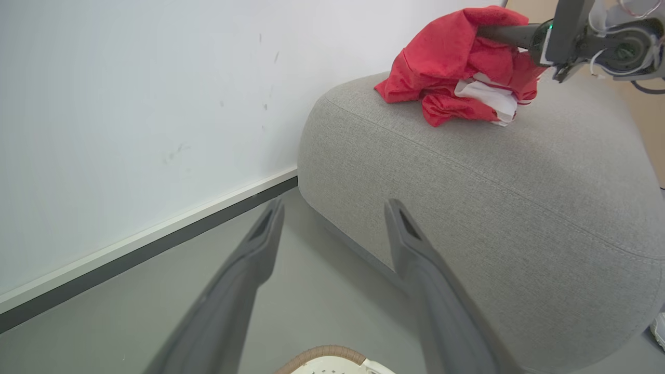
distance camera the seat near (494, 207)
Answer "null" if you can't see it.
around 11.8 in

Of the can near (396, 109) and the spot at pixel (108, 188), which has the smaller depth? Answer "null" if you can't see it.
null

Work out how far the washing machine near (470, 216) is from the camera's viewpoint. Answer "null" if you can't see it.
null

